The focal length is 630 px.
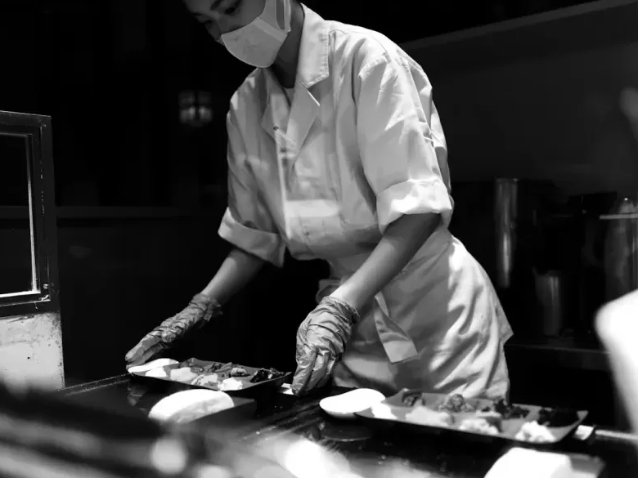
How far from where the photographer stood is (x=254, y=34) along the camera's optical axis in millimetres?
1362

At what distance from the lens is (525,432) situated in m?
0.74

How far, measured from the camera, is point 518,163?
247 centimetres

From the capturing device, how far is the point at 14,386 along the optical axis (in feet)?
1.30

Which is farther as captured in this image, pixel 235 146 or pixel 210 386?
pixel 235 146

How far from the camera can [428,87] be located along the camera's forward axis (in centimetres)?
145

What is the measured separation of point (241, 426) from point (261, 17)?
0.87 metres

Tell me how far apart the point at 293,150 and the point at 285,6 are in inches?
12.6

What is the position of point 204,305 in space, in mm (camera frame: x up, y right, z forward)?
(-172, -299, 1639)

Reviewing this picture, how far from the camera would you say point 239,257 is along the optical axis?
1727 millimetres

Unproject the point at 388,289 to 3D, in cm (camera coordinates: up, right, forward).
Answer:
(-12, 16, 146)

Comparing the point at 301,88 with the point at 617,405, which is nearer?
the point at 301,88

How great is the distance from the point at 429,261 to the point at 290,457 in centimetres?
88

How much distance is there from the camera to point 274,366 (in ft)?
8.26

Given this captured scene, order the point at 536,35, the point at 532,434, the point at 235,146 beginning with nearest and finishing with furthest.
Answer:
the point at 532,434 < the point at 235,146 < the point at 536,35

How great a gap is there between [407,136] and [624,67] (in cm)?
141

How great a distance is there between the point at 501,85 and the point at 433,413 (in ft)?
6.43

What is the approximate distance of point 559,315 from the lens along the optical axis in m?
2.06

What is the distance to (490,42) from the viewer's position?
7.65 ft

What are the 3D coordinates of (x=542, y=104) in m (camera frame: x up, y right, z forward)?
(0.52, 0.87, 2.41)

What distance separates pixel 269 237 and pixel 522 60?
1365 millimetres

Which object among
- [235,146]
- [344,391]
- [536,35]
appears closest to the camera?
[344,391]

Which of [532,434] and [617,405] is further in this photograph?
[617,405]
